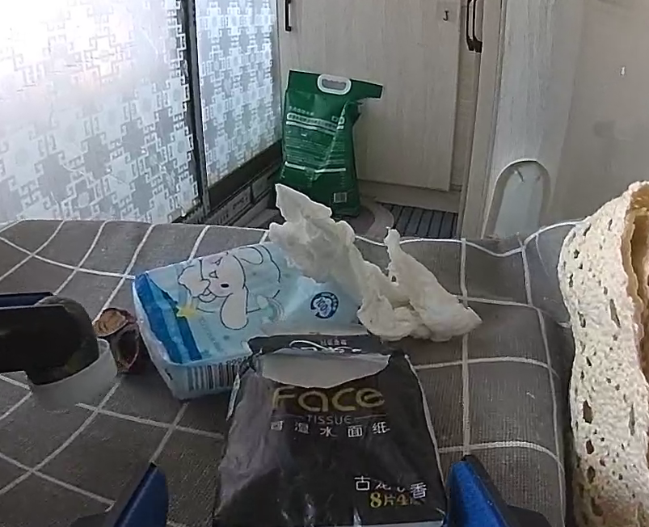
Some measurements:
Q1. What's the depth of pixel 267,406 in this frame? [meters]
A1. Looks like 0.127 m.

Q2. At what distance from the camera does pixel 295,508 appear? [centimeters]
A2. Estimated at 9.7 cm.

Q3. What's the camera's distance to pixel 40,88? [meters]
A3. 0.631 m from the camera.

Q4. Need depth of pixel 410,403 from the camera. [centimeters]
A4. Pixel 410,403 sits about 12.8 cm away.

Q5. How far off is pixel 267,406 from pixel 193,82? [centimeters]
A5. Estimated: 104.3 cm.

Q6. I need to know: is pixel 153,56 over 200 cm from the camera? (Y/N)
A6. N

